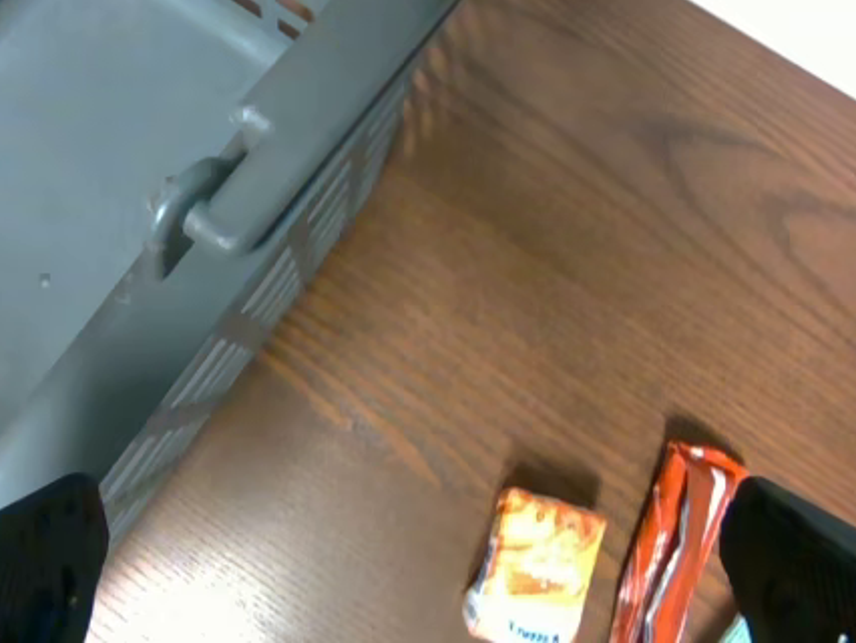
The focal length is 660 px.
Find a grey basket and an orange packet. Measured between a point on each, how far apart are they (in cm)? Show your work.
Grey basket: pixel (79, 127), depth ≈ 33.8 cm
Orange packet: pixel (527, 595), depth ≈ 32.1 cm
Difference in the image plane ≈ 33.0 cm
Depth difference = 33.8 − 32.1 = 1.7 cm
Distance = √(difference in the image plane² + depth difference²) = √(33.0² + 1.7²) = 33.0 cm
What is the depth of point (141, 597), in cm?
34.0
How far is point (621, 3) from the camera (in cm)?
42.7
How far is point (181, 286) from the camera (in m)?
0.149
